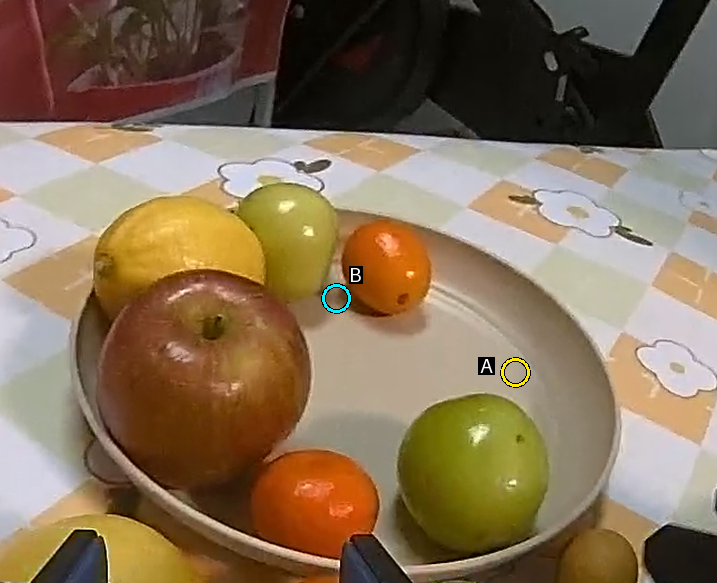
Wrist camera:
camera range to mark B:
35.3 centimeters
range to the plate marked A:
33.3 centimeters
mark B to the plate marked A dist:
8.1 centimeters
